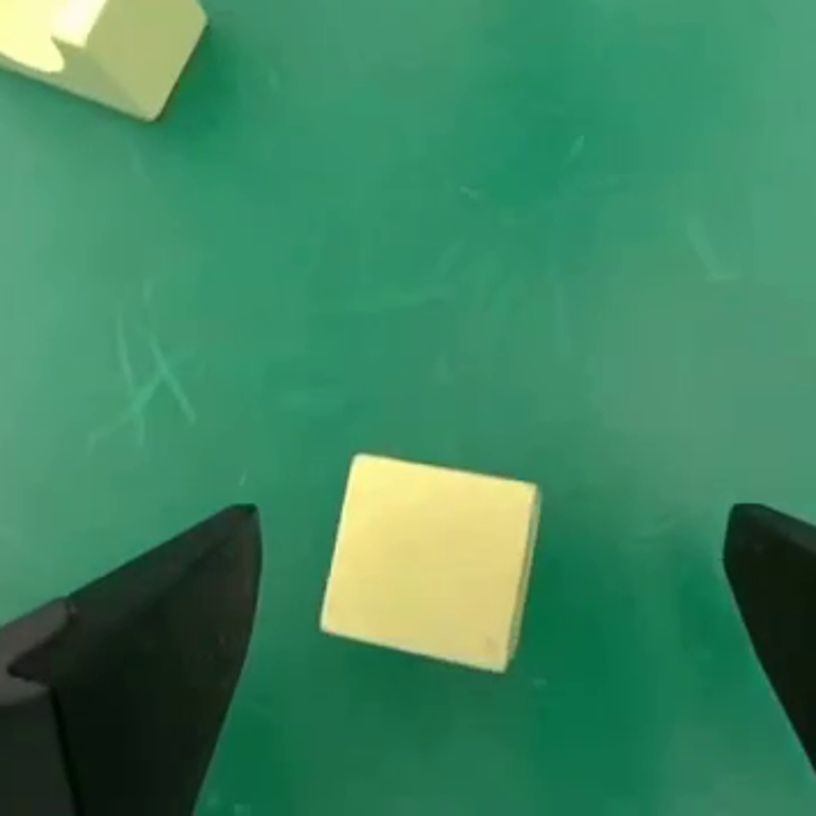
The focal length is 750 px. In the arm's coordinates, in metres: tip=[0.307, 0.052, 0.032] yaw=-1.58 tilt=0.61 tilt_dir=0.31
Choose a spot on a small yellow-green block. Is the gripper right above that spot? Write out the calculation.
Small yellow-green block: pixel (430, 559)
Where the gripper would land: (507, 538)
Gap right in the image ≈ -0.013 m
Gap up in the image ≈ -0.004 m
Image right, in the arm's axes = (cos(yaw), sin(yaw)) = (cos(-1.58), sin(-1.58)) = (-0.009, -1.000)
Image up, in the arm's axes = (-sin(yaw), cos(yaw)) = (1.000, -0.009)
Move = gap right * image right + gap up * image up = -0.013 * (-0.009, -1.000) + (-0.004) * (1.000, -0.009) = (-0.004, 0.013) m
New position = tip + move = (0.307, 0.052) + (-0.004, 0.013) = (0.303, 0.065) m
Length of the move = sqrt((-0.004)^2 + 0.013^2) = 0.014 m
Lined up (within 0.02 m)? 0.014 < 0.02, so yes
